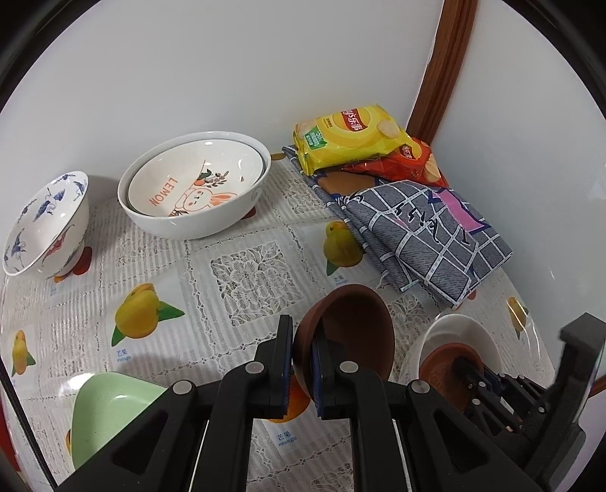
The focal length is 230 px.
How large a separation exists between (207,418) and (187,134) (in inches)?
14.65

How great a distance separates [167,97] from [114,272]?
0.250 meters

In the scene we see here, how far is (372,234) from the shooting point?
262 mm

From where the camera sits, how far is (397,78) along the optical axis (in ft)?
1.162

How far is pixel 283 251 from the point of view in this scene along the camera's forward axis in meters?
0.263

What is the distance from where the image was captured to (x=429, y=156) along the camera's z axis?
0.340m

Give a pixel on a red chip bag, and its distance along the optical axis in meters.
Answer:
(409,163), 0.342 meters

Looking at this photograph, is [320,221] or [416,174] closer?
[320,221]

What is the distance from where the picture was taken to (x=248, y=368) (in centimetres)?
7.5

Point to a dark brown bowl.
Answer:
[352, 329]

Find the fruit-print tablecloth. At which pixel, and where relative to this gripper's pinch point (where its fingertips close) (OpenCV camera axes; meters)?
(242,273), offset (-0.059, -0.025, 0.111)

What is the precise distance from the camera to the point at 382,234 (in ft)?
0.803

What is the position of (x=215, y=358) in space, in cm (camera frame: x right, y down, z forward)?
(-7.5, 8.6, 18.8)

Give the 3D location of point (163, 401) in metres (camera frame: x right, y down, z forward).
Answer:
(-0.043, 0.044, 0.055)

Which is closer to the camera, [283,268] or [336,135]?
[283,268]

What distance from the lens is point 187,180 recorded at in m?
0.300

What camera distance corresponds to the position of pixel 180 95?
23.8 centimetres

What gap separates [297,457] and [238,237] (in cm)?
23.7

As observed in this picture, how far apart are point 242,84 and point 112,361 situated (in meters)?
0.400

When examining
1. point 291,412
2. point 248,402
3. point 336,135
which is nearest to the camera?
point 248,402
